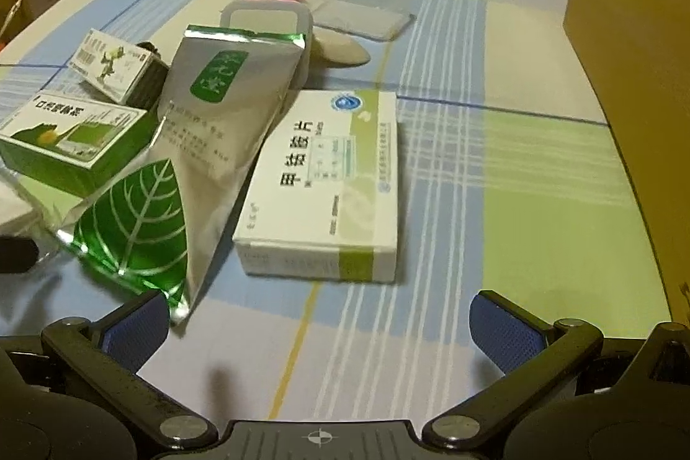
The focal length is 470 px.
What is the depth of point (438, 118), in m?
0.289
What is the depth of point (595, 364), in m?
0.076
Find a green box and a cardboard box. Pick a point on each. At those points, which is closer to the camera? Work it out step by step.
Green box: at (70, 143), depth ≈ 24.8 cm
Cardboard box: at (321, 205), depth ≈ 21.2 cm
Compare the depths: 21.2 < 24.8
Closer: cardboard box
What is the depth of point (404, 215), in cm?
23.6
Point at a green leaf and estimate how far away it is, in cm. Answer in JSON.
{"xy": [132, 233], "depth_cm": 20.2}
